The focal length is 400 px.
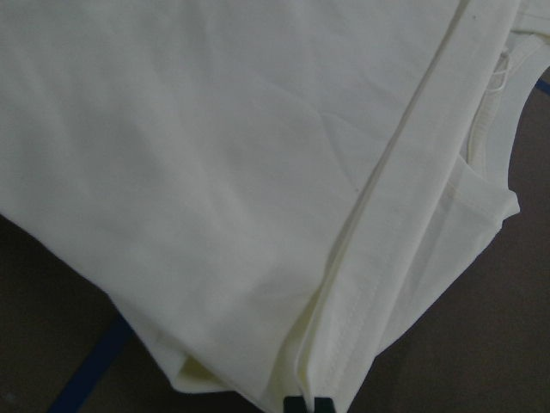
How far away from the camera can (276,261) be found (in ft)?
0.63

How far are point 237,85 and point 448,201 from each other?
138mm

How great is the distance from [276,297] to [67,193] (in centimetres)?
10.6

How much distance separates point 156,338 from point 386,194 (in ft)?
0.45

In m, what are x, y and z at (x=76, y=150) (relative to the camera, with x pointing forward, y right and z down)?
(0.187, -0.094, -0.026)

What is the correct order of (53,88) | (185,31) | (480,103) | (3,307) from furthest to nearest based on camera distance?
(480,103) → (185,31) → (53,88) → (3,307)

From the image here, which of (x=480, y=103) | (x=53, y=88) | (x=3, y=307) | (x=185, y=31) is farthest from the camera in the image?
(x=480, y=103)

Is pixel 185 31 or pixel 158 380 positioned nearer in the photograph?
pixel 158 380

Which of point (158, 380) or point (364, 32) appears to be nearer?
point (158, 380)

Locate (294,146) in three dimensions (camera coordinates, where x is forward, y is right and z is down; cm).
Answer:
(22.0, 1.0, -3.2)

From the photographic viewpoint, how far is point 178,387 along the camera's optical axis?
0.16m

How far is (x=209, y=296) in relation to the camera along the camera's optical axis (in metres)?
0.18

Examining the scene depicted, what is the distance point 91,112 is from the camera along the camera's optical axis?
0.641ft

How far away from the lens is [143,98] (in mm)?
205

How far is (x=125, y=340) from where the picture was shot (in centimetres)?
17.3

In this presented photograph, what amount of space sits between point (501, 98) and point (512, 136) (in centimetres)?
3.0

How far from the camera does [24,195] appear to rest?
176mm

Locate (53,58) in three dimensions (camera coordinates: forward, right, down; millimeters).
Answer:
(203, -114, -75)

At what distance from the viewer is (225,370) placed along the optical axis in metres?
0.17

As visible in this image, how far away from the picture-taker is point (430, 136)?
0.24 metres

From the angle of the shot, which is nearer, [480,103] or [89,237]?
[89,237]

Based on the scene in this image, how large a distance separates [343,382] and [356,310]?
32mm

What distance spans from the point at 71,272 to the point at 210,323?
6.7 centimetres
